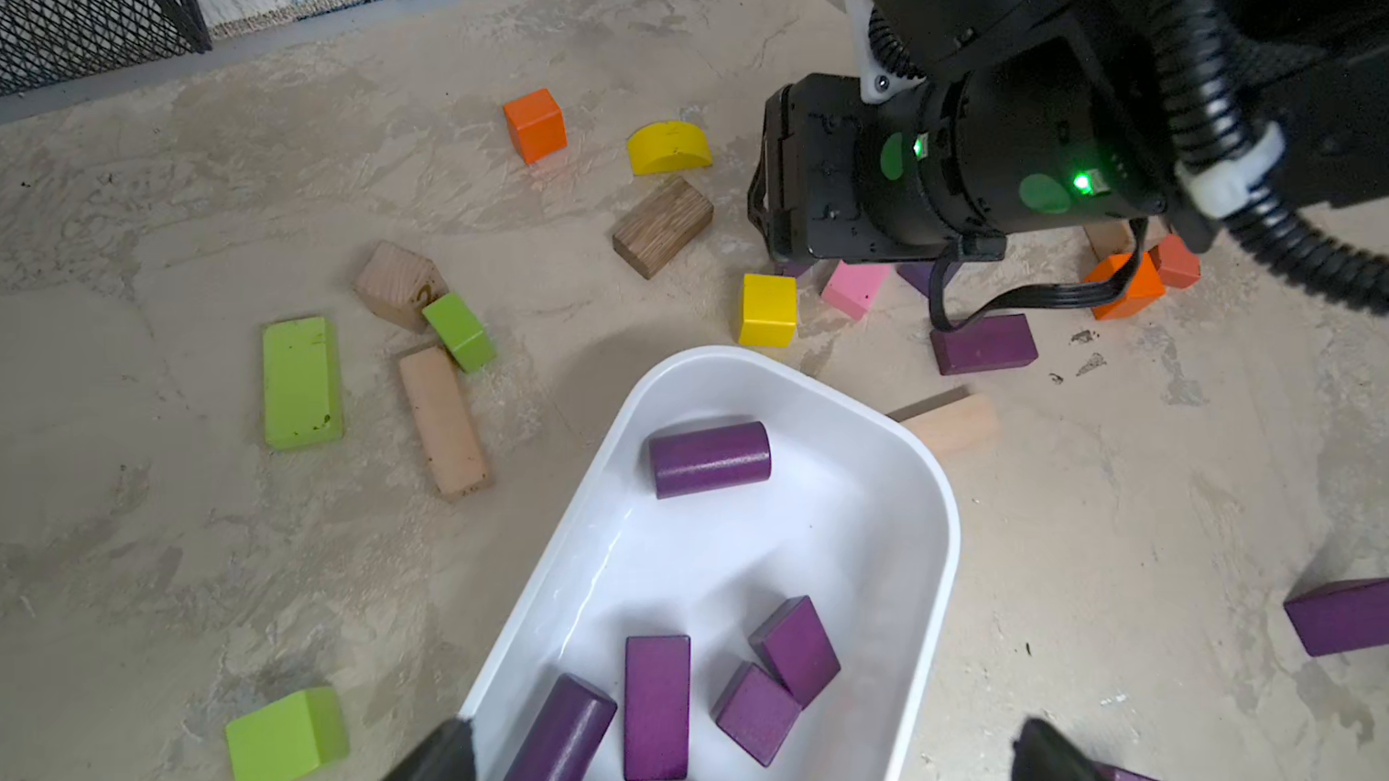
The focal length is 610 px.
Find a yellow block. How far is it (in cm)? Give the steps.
Pixel: (670, 145)
Opposite edges: (628, 152), (707, 140)
Size in pixels = √((707 - 628)² + (152 - 140)²) = 80 px
Real size ≈ 5.0 cm
Depth = focal length · real size / size in pixels = 610 · 5.0 / 80 = 38.1 cm
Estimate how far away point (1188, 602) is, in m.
0.345
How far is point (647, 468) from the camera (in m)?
0.327
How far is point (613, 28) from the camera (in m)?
0.426
